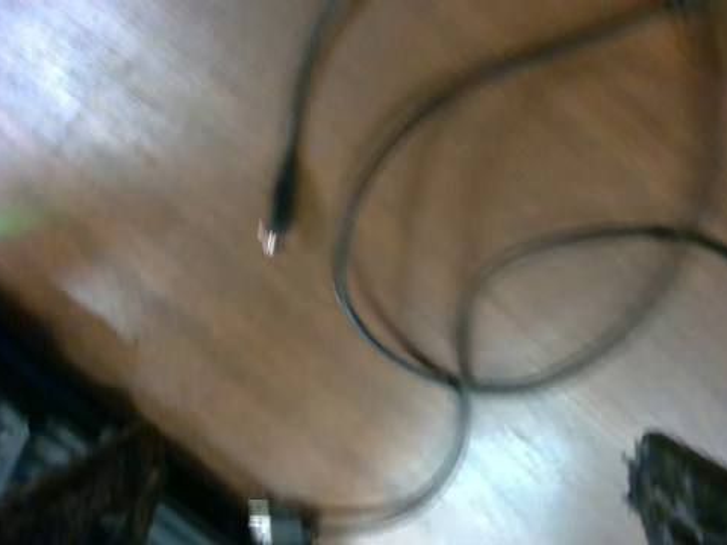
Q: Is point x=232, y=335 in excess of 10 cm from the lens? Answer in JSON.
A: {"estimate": true}
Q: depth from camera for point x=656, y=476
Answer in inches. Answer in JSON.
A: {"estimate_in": 3.3}
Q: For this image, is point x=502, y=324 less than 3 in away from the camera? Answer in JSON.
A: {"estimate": false}
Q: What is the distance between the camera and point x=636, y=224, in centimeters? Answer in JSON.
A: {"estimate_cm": 13.6}
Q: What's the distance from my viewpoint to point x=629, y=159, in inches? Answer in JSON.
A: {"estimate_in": 5.1}
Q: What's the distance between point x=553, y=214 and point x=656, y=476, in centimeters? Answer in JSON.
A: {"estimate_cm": 8.1}
